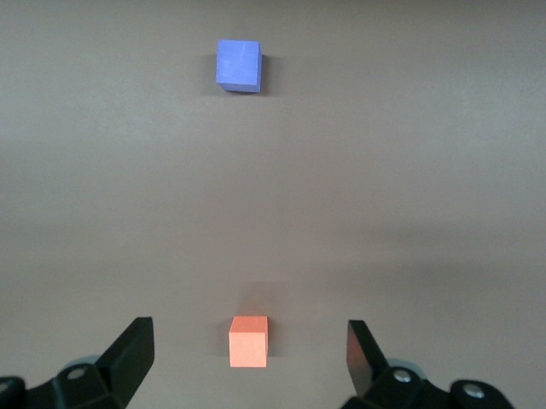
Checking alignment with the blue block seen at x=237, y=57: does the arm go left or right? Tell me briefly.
Going by the photo, left.
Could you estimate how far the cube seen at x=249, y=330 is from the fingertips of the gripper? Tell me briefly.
The fingertips are 42.4 cm from the cube seen at x=249, y=330.
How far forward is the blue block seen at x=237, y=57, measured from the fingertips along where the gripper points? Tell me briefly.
The blue block seen at x=237, y=57: 34.1 cm.
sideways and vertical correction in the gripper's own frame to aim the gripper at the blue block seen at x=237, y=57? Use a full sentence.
Move the gripper 4.0 cm to the left and 23.6 cm up.
